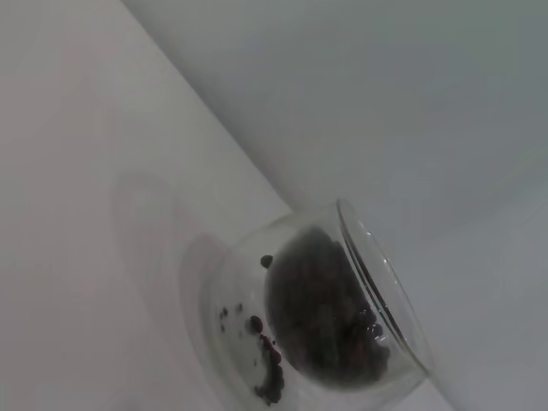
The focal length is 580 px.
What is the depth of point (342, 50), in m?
0.448
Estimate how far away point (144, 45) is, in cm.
38.4
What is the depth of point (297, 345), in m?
0.231
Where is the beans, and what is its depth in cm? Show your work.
Pixel: (319, 316)
Opposite edges: (286, 244), (355, 388)
Apparent size = √((355 − 286)² + (388 − 244)²) = 160 px
Actual size ≈ 6.5 cm
Distance from the camera = focal length × actual size / apparent size = 580 × 6.5 / 160 = 23.6 cm
